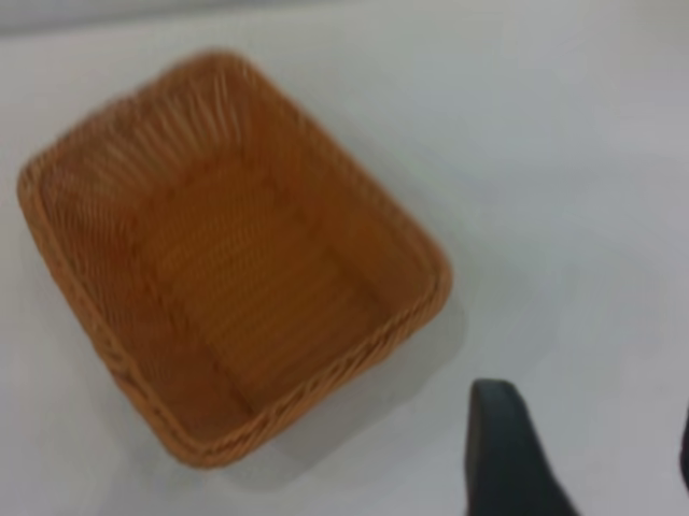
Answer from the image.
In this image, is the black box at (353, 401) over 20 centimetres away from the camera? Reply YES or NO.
not in frame
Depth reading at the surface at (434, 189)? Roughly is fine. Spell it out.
fifty-one centimetres
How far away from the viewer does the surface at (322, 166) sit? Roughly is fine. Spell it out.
forty-four centimetres
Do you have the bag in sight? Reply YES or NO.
NO
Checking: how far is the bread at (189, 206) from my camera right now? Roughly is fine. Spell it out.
no bread in this image
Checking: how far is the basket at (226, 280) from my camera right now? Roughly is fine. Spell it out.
forty-nine centimetres
